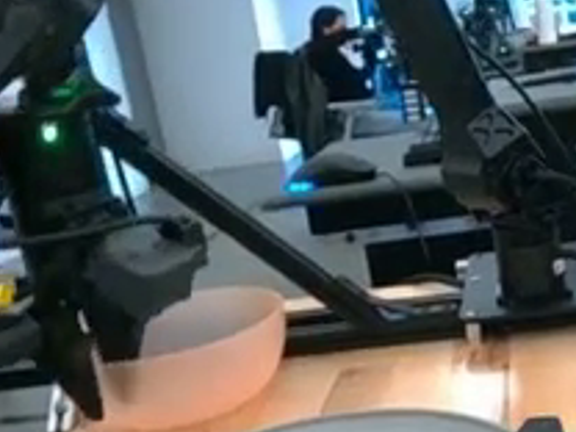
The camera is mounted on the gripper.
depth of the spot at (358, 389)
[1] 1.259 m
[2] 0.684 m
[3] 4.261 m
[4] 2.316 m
2
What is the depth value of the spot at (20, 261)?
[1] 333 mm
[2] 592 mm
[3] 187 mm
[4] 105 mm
2
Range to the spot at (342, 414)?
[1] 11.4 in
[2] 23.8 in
2
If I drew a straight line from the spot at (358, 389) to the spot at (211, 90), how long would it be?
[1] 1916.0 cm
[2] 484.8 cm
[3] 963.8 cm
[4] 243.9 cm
2
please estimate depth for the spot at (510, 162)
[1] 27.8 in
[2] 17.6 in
1
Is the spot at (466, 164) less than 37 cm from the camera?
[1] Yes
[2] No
2
